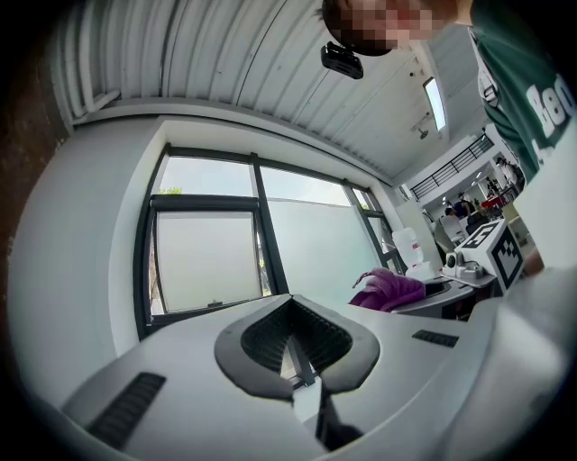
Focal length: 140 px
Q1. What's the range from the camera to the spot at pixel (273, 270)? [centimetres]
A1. 93.2 cm

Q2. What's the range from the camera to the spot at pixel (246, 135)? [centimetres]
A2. 117.0 cm

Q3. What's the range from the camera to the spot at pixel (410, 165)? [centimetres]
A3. 253.7 cm

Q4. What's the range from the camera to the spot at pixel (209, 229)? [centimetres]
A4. 97.8 cm

